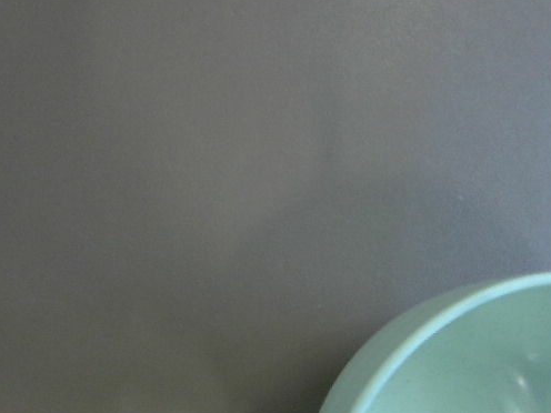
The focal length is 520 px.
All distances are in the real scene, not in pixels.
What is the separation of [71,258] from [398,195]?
0.387 ft

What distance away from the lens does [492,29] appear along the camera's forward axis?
20.2cm

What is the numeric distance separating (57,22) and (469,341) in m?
0.179

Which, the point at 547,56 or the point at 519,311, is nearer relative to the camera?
the point at 519,311

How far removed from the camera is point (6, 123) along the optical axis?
0.563ft

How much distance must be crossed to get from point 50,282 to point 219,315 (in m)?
0.058

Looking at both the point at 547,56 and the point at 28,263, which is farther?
the point at 547,56

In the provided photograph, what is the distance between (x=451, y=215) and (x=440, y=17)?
2.98 inches

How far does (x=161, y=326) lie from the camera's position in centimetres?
17.6

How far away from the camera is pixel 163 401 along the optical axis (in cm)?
17.5

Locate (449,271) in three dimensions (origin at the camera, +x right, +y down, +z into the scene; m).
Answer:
(0.065, 0.024, 0.195)

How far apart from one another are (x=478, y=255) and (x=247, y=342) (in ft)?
0.305

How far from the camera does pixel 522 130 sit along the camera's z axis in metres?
0.202

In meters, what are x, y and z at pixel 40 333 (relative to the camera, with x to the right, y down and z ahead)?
(-0.079, 0.043, 0.170)

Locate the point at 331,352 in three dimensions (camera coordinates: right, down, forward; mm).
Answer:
(20, 53, 186)

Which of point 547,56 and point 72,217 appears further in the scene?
point 547,56

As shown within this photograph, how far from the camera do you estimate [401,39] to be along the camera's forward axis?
196 mm

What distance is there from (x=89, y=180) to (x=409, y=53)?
0.125 metres

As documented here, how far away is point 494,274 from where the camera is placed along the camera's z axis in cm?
19.8

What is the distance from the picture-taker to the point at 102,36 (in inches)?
7.03

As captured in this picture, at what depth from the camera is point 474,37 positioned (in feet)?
0.659
